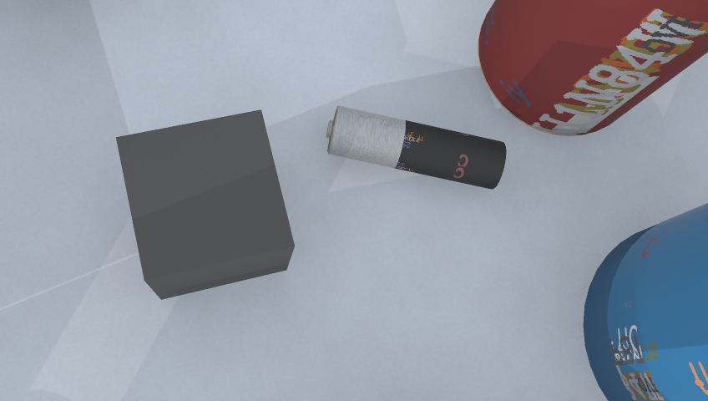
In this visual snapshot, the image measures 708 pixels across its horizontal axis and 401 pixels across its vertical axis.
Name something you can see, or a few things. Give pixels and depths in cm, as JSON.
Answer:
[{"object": "block", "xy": [205, 204], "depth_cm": 17.1}]

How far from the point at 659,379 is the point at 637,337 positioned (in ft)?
0.037

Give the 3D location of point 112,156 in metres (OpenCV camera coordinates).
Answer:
(-0.068, -0.012, 0.207)

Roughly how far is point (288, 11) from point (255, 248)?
8.9 centimetres

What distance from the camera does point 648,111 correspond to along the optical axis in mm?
235

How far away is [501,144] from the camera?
0.211 m

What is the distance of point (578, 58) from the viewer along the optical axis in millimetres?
182

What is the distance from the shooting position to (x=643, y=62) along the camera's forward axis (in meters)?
0.174

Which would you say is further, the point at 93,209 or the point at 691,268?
the point at 93,209

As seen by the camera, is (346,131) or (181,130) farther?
(346,131)

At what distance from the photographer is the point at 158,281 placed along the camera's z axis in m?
0.170

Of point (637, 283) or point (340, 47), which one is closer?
point (637, 283)

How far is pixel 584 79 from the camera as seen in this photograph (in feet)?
0.620

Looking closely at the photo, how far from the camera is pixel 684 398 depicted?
17.2cm

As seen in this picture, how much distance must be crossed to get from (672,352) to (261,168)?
10.5 cm

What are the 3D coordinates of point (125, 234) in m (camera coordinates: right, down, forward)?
(-0.063, 0.009, 0.202)

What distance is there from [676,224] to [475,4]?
0.095 m

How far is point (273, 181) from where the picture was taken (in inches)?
6.90
